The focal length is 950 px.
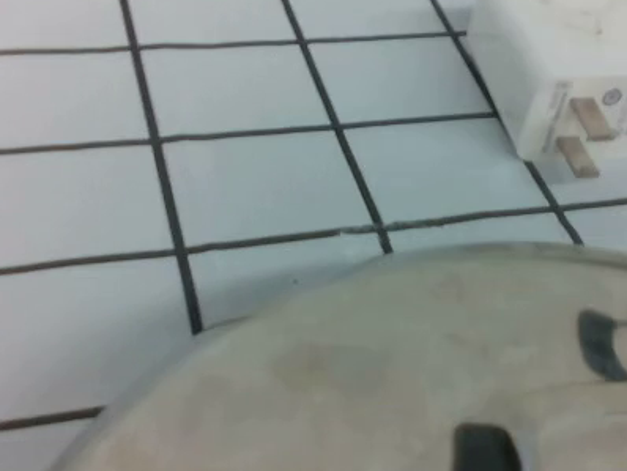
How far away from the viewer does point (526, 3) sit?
25.1 cm

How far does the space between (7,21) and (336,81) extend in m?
0.09

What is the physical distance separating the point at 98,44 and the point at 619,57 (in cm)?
13.5

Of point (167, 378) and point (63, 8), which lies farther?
point (63, 8)

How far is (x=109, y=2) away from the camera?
0.903ft

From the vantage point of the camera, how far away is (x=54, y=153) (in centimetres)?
22.7

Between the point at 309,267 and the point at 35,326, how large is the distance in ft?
0.19

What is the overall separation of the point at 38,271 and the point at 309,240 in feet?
0.19

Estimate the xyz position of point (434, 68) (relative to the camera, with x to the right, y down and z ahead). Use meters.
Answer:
(0.034, -0.047, 0.270)

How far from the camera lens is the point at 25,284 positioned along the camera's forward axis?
197 mm

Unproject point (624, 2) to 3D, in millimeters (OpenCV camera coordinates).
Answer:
(84, -63, 256)

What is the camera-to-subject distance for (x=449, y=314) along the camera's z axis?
18.2 centimetres

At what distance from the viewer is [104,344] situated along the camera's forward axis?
18.8 centimetres

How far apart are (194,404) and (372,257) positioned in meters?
0.06

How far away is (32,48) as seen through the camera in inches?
10.05

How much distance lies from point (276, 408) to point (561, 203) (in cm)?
10.6

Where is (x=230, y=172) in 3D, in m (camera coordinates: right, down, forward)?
(-0.020, -0.015, 0.229)

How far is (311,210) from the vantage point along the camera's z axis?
0.22 metres

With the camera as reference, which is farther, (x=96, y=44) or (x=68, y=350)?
(x=96, y=44)

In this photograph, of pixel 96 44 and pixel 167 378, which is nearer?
pixel 167 378

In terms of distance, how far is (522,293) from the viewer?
18.8 centimetres
